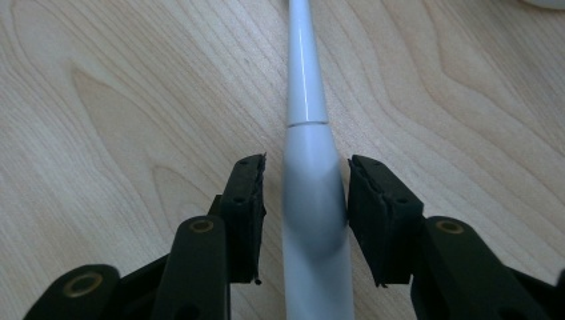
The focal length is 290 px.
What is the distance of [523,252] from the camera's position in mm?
115

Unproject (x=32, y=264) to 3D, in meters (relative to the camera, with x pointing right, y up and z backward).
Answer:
(-0.109, -0.046, -0.126)

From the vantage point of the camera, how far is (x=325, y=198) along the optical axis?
0.283 ft

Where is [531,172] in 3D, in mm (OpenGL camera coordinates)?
(100, -5, -115)

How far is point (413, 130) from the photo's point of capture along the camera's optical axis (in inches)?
4.63

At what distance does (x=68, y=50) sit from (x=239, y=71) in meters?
0.077

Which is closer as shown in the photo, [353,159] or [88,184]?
[353,159]

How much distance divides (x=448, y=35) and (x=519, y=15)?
28mm

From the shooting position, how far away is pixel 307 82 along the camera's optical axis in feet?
0.317

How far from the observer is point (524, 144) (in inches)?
4.54

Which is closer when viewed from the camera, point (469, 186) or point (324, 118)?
point (324, 118)

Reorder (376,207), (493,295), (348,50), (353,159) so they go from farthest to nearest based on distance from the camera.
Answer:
(348,50) → (353,159) → (376,207) → (493,295)

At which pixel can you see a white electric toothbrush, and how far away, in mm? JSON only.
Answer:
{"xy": [311, 200], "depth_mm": 86}

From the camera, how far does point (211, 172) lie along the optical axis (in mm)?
122

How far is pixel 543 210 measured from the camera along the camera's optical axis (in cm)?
11.5

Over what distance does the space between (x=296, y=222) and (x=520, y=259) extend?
0.098 meters

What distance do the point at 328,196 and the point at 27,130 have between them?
0.135 m

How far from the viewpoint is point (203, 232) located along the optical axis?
66 millimetres
